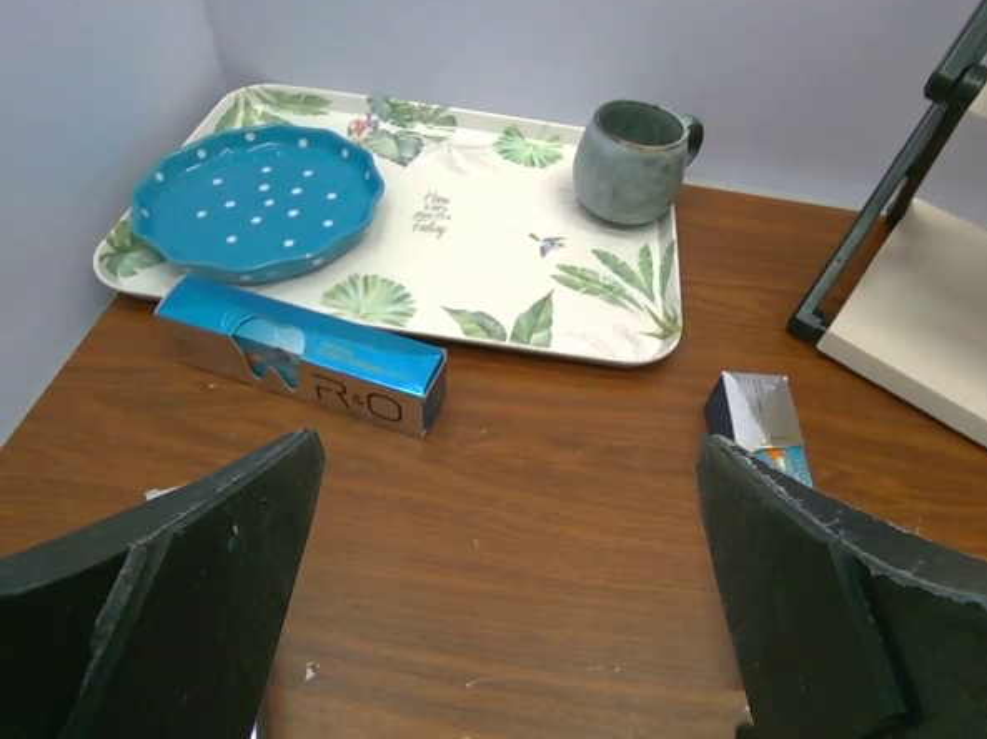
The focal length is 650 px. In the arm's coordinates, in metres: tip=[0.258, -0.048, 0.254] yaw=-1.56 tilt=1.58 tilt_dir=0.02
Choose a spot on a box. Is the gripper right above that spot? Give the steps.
Box: at (363, 371)
Spot straight below the gripper: (479, 712)
Offset right in the picture ~ -0.083 m
Offset up in the picture ~ 0.176 m
Picture right, in the arm's axes = (cos(yaw), sin(yaw)) = (cos(-1.56), sin(-1.56)) = (0.011, -1.000)
Picture up, in the arm's axes = (-sin(yaw), cos(yaw)) = (1.000, 0.011)
Move = offset right * picture right + offset up * picture up = -0.083 * (0.011, -1.000) + 0.176 * (1.000, 0.011) = (0.175, 0.085) m
New position = tip + move = (0.258, -0.048) + (0.175, 0.085) = (0.433, 0.037) m
Length of the move = sqrt(0.175**2 + 0.085**2) = 0.195 m
Lined up (within 0.02 m)? 0.195 >= 0.02, so no
